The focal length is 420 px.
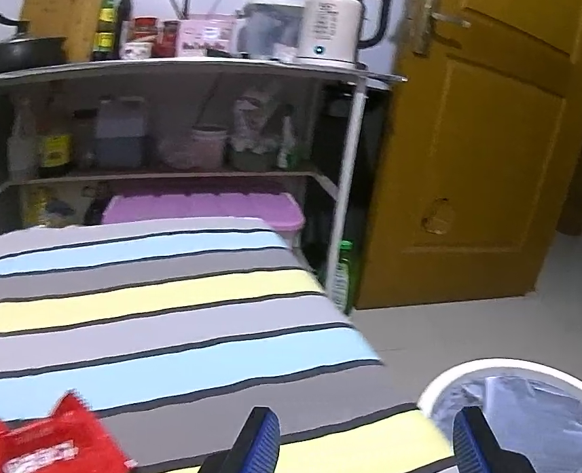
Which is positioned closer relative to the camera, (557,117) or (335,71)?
(335,71)

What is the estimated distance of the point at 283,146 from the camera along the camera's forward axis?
49.70 inches

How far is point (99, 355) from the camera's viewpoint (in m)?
0.283

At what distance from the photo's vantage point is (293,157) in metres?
1.291

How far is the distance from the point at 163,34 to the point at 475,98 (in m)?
0.944

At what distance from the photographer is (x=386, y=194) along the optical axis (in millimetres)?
1165

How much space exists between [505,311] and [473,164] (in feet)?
1.975

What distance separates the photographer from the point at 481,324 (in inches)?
51.26

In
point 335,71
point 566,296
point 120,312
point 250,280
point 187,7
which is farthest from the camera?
point 566,296

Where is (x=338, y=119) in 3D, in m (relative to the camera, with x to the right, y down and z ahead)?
(0.139, -0.377, 1.292)

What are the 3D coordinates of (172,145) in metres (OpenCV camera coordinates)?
(-0.360, -0.278, 1.203)

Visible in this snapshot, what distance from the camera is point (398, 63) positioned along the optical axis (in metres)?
1.046

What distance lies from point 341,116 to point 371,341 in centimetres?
71.6

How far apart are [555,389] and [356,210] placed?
0.958m

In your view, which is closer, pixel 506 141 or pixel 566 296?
pixel 506 141

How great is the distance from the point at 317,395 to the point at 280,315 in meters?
0.096

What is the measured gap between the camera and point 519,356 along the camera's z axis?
3.777ft

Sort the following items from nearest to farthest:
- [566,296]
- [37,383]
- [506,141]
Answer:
[37,383] < [506,141] < [566,296]

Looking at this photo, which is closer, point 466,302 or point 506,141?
point 506,141

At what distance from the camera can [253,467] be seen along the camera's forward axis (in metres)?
0.088

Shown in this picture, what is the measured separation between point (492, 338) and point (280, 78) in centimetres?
105.7

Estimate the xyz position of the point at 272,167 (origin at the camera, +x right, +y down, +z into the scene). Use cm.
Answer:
(-6.0, -21.1, 127.8)

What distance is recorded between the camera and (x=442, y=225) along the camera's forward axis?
4.146ft
